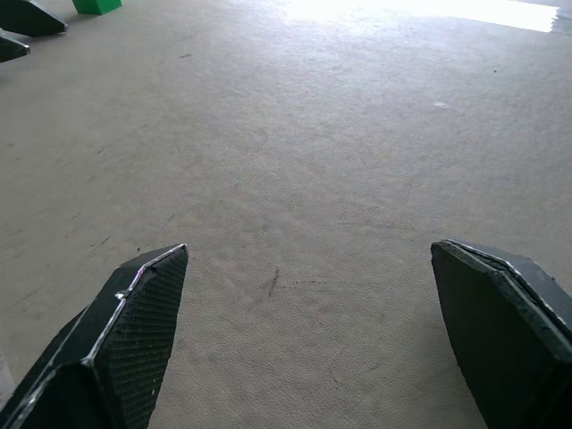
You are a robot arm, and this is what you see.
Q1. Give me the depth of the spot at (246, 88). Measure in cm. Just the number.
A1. 21.0

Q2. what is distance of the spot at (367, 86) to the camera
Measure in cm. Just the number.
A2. 20.0

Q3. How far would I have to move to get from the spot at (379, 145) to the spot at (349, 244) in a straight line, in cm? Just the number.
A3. 5.9

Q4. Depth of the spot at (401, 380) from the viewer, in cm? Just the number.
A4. 9.2

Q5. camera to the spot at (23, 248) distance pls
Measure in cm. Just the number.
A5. 13.8

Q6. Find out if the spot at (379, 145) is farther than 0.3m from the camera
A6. no

